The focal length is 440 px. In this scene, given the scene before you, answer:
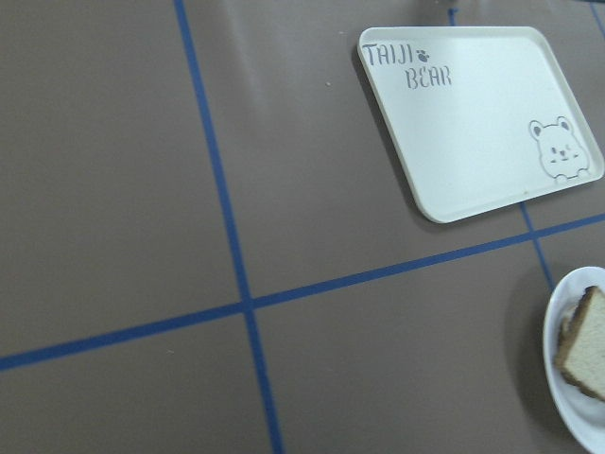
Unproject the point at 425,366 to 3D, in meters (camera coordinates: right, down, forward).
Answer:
(0.129, 0.144, 0.461)

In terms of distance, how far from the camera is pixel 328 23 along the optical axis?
0.516m

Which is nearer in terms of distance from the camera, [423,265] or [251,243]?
[251,243]

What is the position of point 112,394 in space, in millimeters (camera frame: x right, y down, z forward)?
(-140, 123, 324)

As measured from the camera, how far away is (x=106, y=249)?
346 mm

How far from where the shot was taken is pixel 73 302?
1.074 feet

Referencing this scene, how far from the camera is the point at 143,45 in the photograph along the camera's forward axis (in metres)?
0.401

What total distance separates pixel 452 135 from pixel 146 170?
34.6cm

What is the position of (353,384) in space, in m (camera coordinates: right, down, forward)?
(0.048, 0.148, 0.418)

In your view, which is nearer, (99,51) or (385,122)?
(99,51)

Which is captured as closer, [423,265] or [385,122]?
[423,265]

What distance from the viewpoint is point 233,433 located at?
1.172 ft

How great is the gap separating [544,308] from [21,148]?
0.588 metres

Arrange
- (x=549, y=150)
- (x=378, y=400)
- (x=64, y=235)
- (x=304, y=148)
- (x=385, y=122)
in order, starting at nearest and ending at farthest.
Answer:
(x=64, y=235) → (x=378, y=400) → (x=304, y=148) → (x=385, y=122) → (x=549, y=150)

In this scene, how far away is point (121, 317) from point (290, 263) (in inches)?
6.05

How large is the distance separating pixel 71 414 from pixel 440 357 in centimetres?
35.1

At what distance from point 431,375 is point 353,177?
0.739ft

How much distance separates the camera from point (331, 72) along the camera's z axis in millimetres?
501

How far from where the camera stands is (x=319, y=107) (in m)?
0.480

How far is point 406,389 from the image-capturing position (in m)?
0.445

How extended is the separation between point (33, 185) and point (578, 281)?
0.544m

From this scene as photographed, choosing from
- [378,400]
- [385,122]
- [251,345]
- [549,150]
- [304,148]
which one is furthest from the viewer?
[549,150]

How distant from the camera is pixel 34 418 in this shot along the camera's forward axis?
299mm
